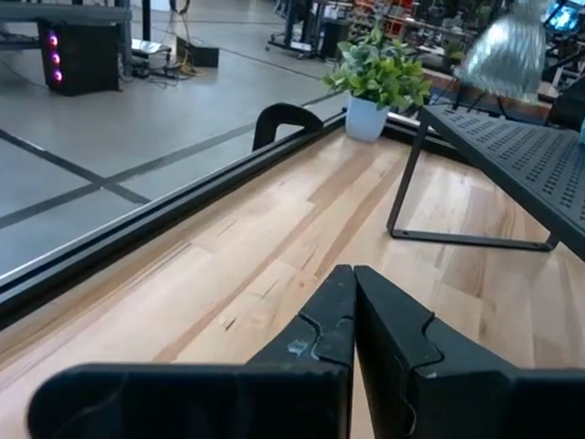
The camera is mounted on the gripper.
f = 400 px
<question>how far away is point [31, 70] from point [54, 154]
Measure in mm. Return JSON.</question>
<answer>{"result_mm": 1613}</answer>
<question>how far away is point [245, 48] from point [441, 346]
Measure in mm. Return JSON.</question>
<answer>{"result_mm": 5695}</answer>
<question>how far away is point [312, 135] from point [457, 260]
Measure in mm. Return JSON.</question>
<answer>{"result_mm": 300}</answer>
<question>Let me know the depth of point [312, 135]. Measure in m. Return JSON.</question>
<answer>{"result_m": 0.605}</answer>
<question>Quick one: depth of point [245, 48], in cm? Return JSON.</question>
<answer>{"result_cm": 524.7}</answer>
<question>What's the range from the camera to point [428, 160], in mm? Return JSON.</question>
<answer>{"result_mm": 644}</answer>
